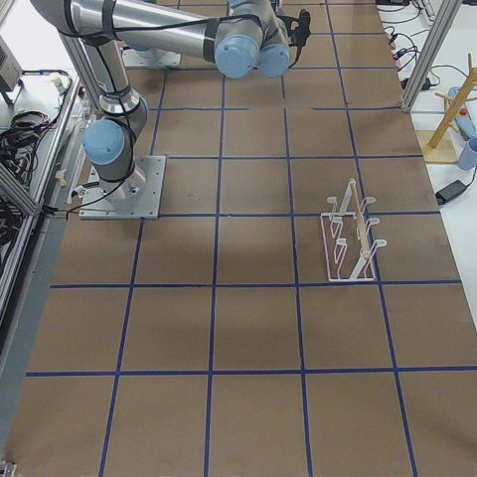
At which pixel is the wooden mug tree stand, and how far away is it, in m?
(438, 145), 1.398 m
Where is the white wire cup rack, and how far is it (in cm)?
(350, 247), 111.1 cm
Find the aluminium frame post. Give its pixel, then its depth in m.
(444, 19), 1.101 m
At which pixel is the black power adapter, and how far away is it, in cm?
(452, 190), 129.0 cm
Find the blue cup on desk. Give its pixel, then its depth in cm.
(476, 148), 130.7 cm
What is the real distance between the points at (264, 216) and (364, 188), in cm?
35.0
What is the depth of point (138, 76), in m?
1.510
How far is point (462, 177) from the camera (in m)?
1.345
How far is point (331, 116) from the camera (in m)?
1.394
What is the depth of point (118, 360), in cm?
96.0
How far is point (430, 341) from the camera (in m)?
0.977
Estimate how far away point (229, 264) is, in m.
1.095
